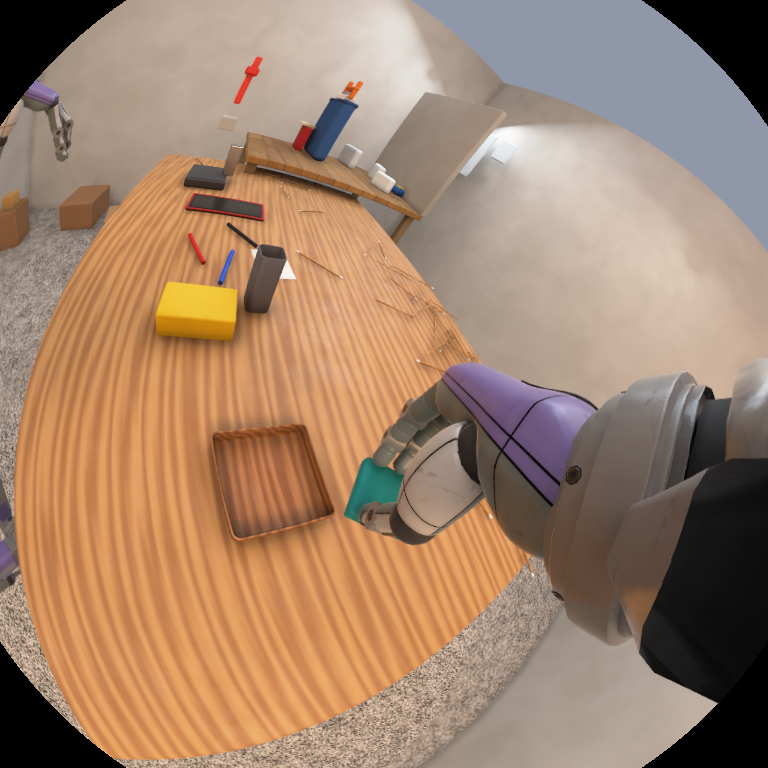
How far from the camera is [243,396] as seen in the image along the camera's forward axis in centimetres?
38.9

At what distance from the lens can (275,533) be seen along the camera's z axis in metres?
0.294

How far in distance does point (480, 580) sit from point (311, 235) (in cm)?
103.7

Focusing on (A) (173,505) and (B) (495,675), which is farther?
(B) (495,675)

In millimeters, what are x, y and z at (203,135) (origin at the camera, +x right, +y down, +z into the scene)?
(-1433, -1972, 1236)

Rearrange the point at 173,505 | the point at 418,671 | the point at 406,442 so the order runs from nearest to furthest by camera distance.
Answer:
the point at 406,442
the point at 173,505
the point at 418,671

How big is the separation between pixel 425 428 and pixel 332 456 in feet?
0.864

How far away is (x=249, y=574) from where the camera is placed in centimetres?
25.1

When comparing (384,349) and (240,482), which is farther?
(384,349)

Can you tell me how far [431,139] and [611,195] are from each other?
1330 mm

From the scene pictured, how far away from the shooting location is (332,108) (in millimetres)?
1080

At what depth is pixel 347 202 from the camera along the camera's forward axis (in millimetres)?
1271

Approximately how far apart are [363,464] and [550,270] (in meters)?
2.092

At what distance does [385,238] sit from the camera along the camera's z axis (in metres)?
1.164

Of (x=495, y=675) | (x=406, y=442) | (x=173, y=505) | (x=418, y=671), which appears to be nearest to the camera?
(x=406, y=442)

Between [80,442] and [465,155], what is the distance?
194.6 cm

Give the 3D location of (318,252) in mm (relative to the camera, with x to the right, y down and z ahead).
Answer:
(-199, -399, 767)

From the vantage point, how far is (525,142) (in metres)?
1.544

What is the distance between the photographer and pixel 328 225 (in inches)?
36.93

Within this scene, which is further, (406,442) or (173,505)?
(173,505)

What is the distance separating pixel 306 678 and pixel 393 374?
1.885ft

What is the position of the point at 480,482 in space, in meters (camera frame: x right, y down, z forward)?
(0.029, 0.030, 0.077)

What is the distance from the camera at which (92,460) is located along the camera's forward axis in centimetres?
20.2
